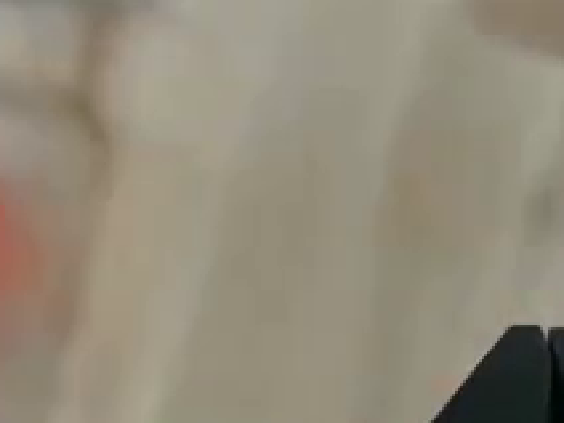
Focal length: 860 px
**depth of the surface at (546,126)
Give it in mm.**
251 mm.

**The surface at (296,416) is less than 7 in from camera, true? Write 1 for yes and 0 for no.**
0

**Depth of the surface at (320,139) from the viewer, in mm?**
266 mm.

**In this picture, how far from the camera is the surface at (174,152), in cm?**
27.6 cm.

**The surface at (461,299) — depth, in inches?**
10.3 in.

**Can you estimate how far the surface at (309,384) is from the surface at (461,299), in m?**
0.055 m.

